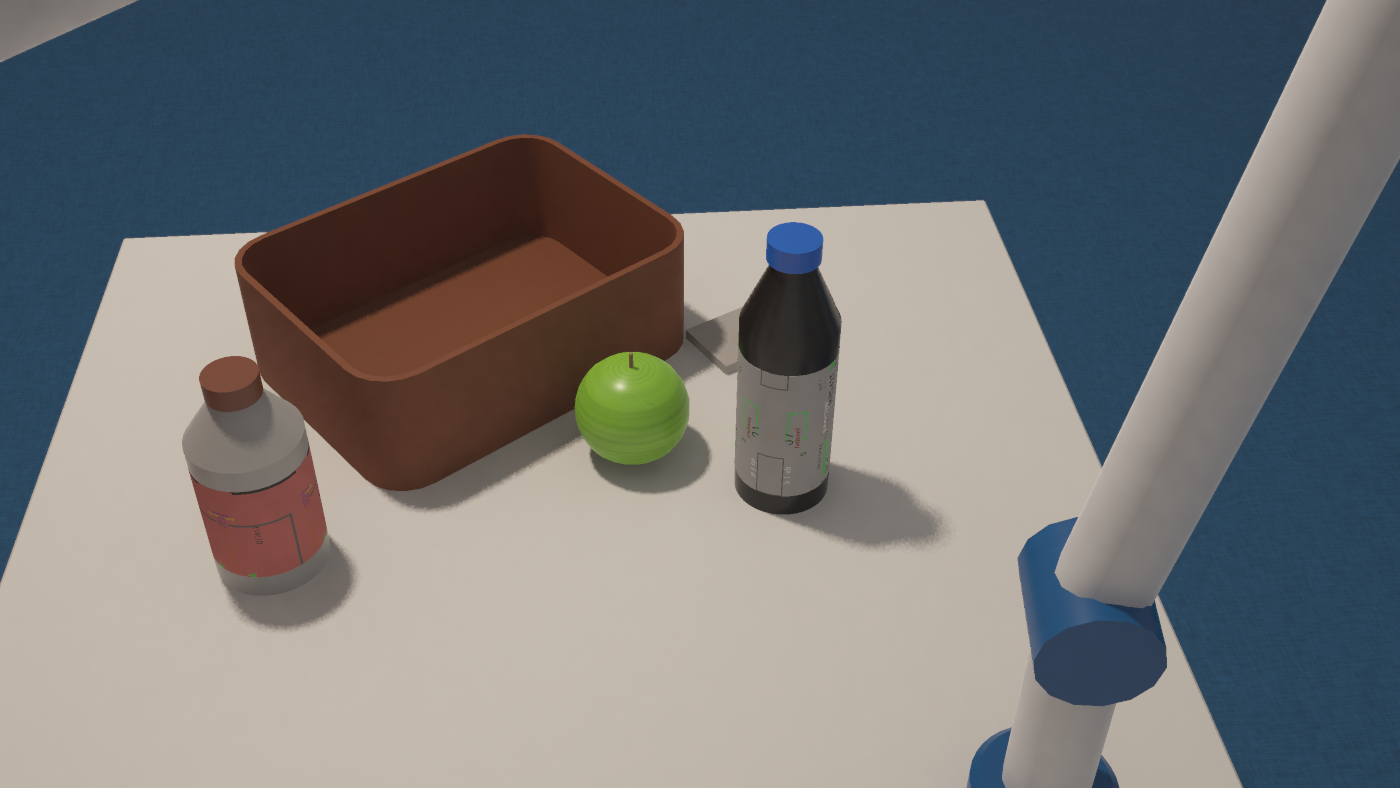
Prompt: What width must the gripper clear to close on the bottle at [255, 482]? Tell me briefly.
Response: Close to 0.061 meters.

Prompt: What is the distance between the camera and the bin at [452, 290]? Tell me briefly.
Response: About 1.051 meters.

